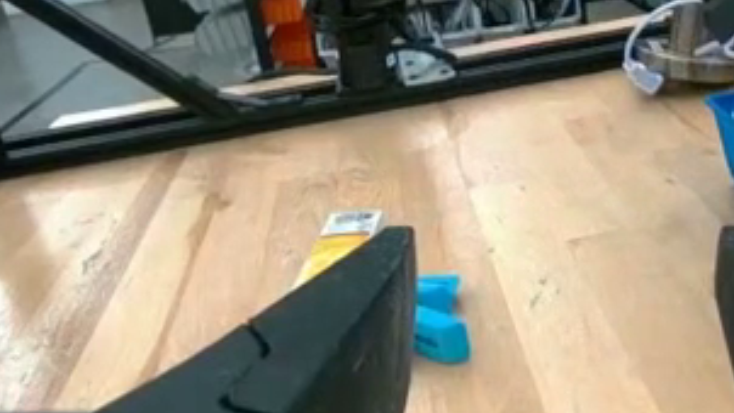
From where this photo was taken, how far away is the point at [341, 346]?
2.9 inches
Which is closest to the camera between the point at [691, 154] and the point at [455, 30]?
the point at [691, 154]
What's the z-distance of the point at [341, 180] from the camera?
24.3 inches
Camera-to-point at [569, 61] range?
29.0 inches
Tell me the distance between the point at [569, 61] and the point at [698, 215].
12.3 inches
Tell me the distance from the camera to the point at [698, 215].
18.1 inches
depth of the point at [698, 263]
16.3 inches
